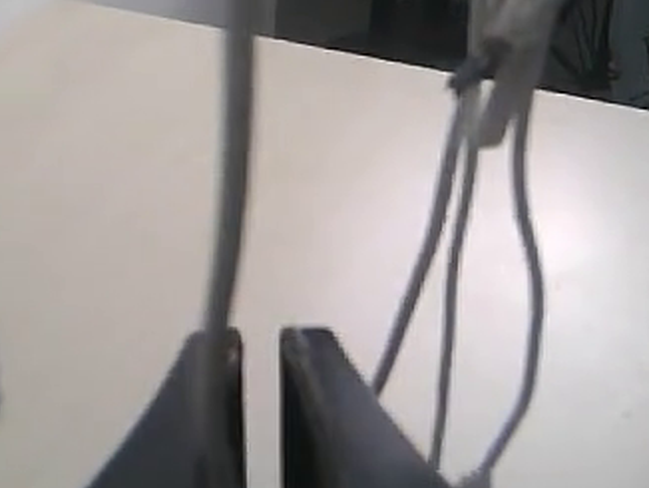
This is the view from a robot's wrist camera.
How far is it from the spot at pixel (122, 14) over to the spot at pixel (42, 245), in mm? They're about 413 mm apart.
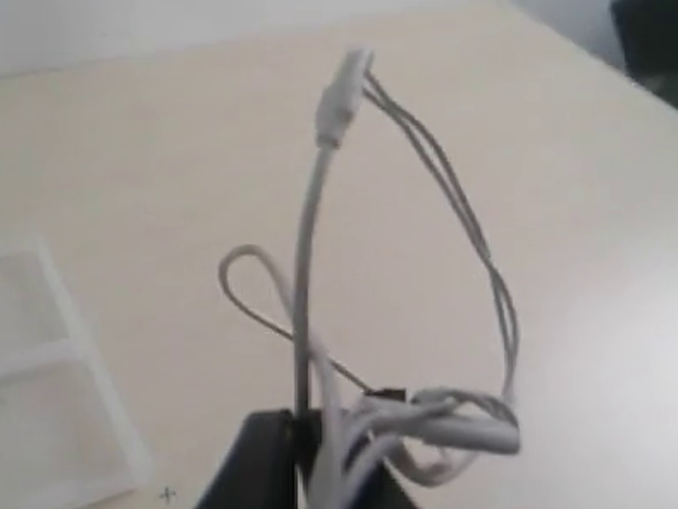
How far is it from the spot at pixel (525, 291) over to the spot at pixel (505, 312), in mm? They're about 33 mm apart.
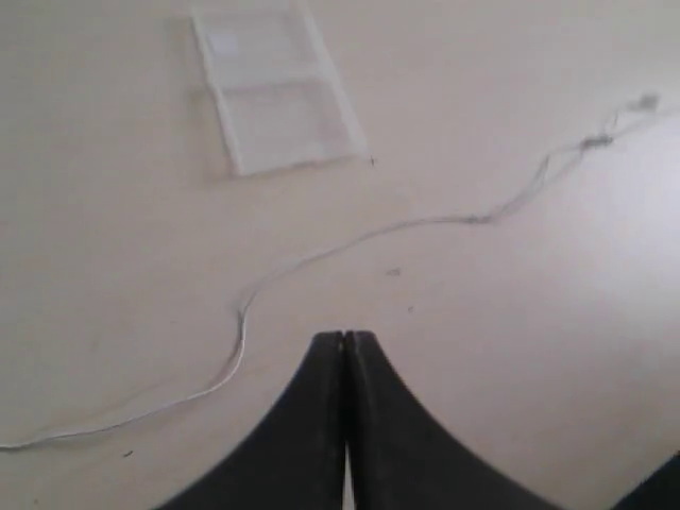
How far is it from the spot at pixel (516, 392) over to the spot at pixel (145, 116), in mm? They're about 357 mm apart.
